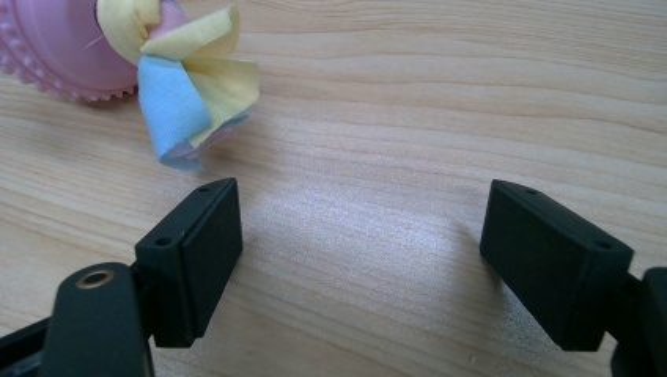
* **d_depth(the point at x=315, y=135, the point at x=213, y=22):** 4 cm
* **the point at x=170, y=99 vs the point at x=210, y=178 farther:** the point at x=210, y=178
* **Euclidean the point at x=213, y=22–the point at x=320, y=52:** 6 cm
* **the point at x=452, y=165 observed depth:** 12 cm
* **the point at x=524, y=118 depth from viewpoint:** 13 cm
